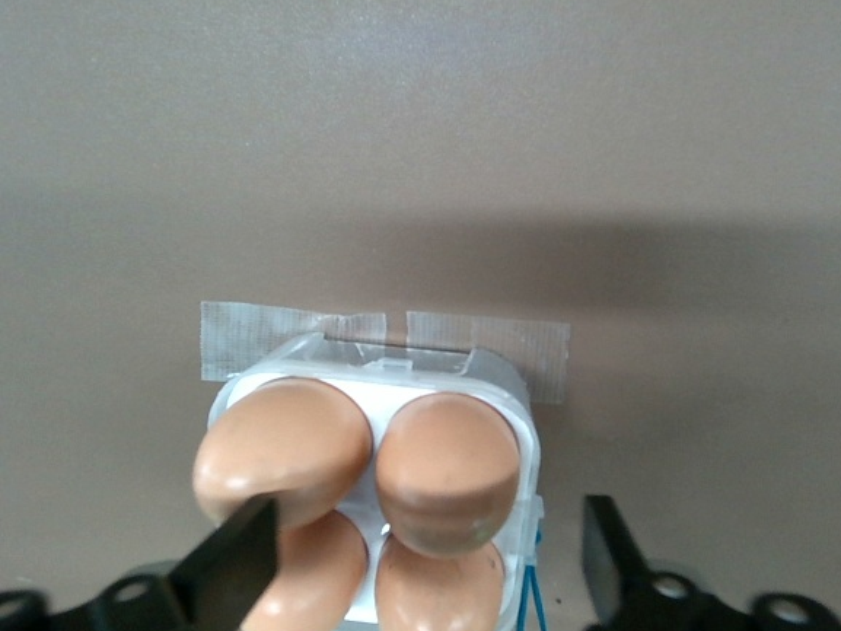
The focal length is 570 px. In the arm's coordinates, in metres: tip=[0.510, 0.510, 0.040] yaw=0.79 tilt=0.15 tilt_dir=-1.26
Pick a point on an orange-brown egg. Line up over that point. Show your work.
Orange-brown egg: at (435, 602)
Where the gripper would land: (432, 510)
Gap right in the image ~ 0.001 m
Gap up in the image ~ -0.026 m
Image right, in the arm's axes = (cos(yaw), sin(yaw)) = (cos(0.79), sin(0.79)) = (0.704, 0.710)
Image up, in the arm's axes = (-sin(yaw), cos(yaw)) = (-0.710, 0.704)
Move = gap right * image right + gap up * image up = 0.001 * (0.704, 0.710) + (-0.026) * (-0.710, 0.704) = (0.019, -0.018) m
Goal = tip + move = (0.510, 0.510) + (0.019, -0.018) = (0.529, 0.492) m
Length of the move = sqrt(0.019**2 + (-0.018)**2) = 0.026 m
Lined up to begin with (within 0.02 m)? 0.026 >= 0.02, so no
